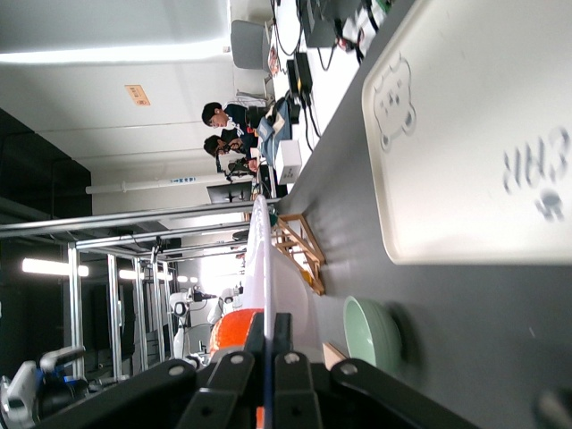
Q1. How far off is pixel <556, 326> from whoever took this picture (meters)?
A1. 0.245

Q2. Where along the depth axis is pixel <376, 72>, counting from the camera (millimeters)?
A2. 476

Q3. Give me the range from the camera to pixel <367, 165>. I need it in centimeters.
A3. 56.0

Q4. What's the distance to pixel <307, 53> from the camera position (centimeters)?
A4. 92.3

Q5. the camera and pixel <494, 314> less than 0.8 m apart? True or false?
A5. true

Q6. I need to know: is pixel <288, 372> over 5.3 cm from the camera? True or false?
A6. true

